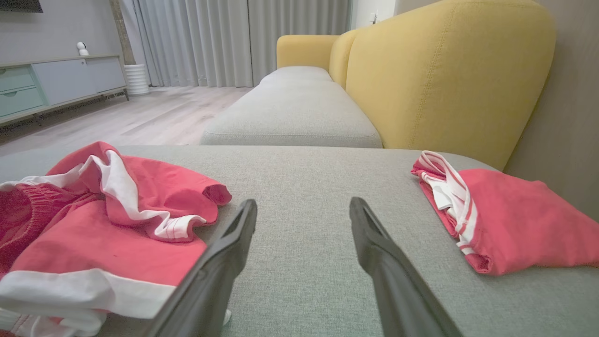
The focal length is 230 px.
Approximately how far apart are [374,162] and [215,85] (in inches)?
155.67

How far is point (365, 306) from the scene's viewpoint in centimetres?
18.4

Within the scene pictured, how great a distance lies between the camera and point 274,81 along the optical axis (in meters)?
1.477

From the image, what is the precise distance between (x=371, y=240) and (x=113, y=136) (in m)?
2.124

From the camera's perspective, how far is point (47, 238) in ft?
0.447

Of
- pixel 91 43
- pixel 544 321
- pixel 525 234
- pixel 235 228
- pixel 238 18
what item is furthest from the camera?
pixel 238 18

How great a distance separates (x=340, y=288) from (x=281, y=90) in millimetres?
1100

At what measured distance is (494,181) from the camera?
0.931 ft

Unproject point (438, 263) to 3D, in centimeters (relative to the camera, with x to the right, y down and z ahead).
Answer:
(13.2, 7.3, 21.7)

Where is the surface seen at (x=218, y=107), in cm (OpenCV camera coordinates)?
(-85.3, -82.8, 240.1)

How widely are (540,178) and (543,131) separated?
0.113 meters

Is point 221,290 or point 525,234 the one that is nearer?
point 221,290

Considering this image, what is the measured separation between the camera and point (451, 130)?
57.2cm

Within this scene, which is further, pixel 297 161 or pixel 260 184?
pixel 297 161

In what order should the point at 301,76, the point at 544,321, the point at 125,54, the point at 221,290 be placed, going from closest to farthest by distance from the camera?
the point at 221,290 < the point at 544,321 < the point at 301,76 < the point at 125,54

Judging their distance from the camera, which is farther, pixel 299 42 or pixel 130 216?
pixel 299 42

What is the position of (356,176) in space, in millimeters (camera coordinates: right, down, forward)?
(86, -16, 351)

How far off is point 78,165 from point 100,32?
3667 mm

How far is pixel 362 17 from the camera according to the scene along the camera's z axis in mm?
2479

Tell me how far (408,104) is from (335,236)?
1.670 ft

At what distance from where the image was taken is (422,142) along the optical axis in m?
0.602

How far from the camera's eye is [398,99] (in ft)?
2.122

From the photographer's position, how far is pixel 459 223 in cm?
22.3
